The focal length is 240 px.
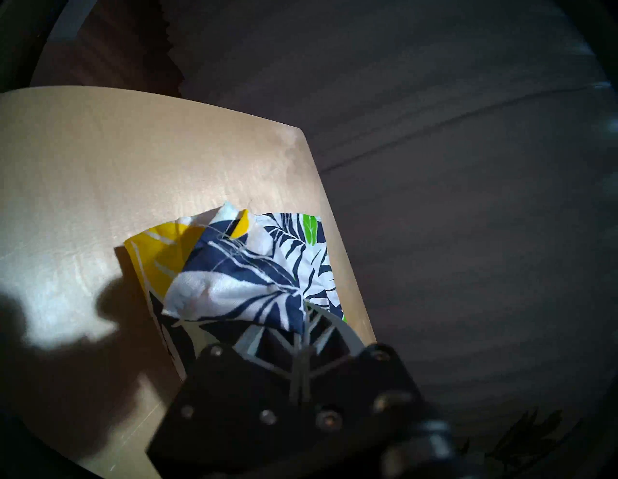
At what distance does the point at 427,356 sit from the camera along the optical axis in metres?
1.106

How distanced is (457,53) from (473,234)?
27.79 inches

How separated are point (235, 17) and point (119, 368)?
1.424 meters

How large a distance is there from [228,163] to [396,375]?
289 millimetres

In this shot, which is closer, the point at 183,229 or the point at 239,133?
the point at 183,229

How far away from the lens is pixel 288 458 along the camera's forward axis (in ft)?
0.138

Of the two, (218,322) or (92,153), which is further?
(92,153)

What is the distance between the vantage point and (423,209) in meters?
0.945

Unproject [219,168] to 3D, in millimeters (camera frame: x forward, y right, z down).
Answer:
(274, -101, -83)

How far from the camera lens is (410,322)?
1097mm

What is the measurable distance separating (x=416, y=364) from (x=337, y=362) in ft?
4.475

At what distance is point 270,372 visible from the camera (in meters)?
0.071

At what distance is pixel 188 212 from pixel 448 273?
1.070m

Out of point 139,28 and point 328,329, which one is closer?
point 328,329

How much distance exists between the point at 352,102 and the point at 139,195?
95.3 cm

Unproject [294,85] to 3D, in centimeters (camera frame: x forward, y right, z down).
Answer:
(97.2, -4.3, -66.1)

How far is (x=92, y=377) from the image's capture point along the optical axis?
118 mm

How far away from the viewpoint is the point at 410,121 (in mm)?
862

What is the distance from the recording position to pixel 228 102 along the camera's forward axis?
3.637 ft

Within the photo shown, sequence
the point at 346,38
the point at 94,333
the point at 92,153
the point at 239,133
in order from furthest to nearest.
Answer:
1. the point at 346,38
2. the point at 239,133
3. the point at 92,153
4. the point at 94,333

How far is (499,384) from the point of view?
994 mm

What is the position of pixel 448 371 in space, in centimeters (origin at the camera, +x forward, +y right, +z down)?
(108.6, 74.1, 69.1)

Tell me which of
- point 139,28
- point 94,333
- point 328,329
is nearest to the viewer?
point 328,329
